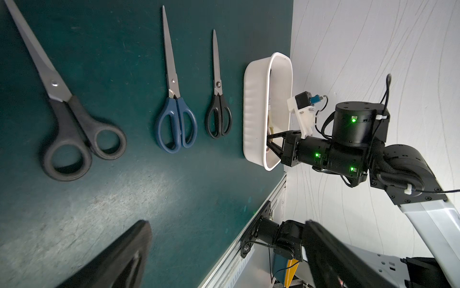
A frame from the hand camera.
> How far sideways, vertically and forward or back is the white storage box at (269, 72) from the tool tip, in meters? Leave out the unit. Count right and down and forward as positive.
0.080, -0.055, 0.267
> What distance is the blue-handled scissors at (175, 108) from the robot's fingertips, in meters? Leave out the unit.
0.163
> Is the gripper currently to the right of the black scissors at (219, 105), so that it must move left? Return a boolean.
True
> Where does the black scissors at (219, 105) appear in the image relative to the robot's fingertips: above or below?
Above
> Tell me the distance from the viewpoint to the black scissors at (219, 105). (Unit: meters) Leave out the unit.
0.288
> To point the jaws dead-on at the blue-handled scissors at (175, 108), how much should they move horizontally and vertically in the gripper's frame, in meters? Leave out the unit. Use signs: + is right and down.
-0.070, -0.025
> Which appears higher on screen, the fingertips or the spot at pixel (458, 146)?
The spot at pixel (458, 146)
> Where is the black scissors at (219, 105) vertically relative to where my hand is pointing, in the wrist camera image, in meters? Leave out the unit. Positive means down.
-0.008
